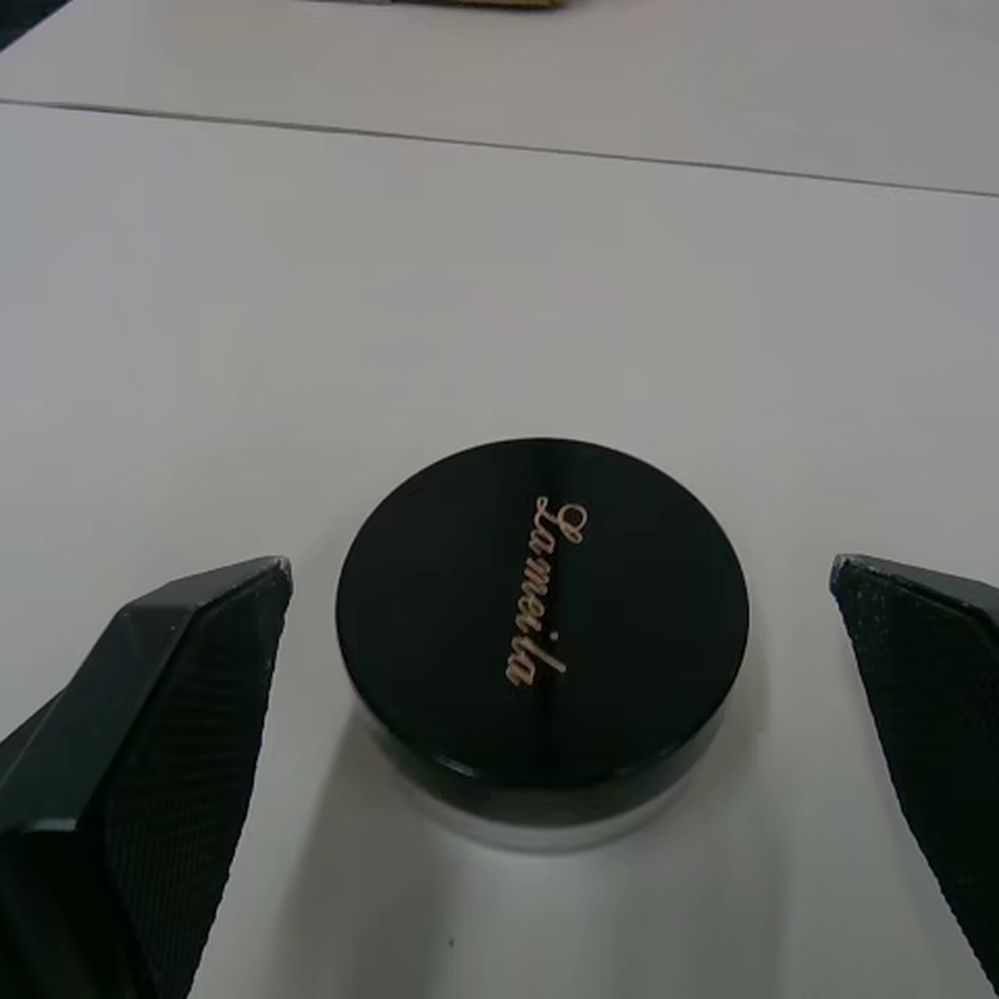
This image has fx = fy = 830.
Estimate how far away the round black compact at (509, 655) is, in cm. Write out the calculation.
True size: about 5.1 cm
Edge pixels: (377, 722), (731, 545)
Size in the image = sqrt((731 - 377)^2 + (722 - 545)^2) = 396 px
Distance = focal length * true size / size in the image = 830 * 5.1 / 396 = 10.7 cm
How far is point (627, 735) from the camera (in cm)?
9.7
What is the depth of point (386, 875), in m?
0.109
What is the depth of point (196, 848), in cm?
7.0
